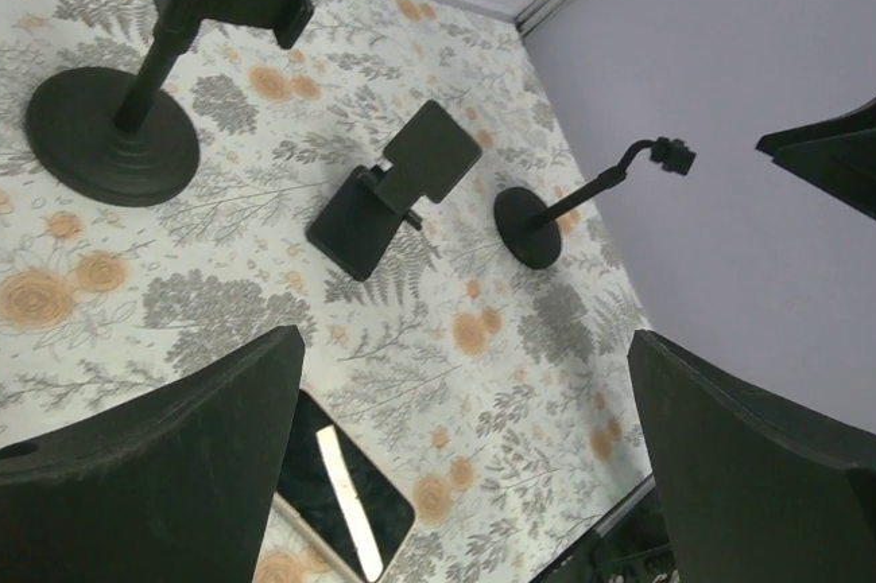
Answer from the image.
L/R of the black phone stand at [431, 151] w.r.t. gripper - Left
the black phone stand at [431, 151] forward separation from fingertips along the tool axis - 12.6 inches
